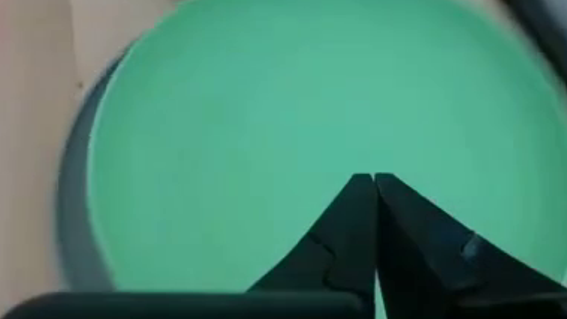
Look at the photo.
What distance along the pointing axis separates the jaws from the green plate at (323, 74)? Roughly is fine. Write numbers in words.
One hundred eighty-seven millimetres.
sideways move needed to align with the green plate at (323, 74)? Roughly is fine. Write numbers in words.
Left: ten millimetres.
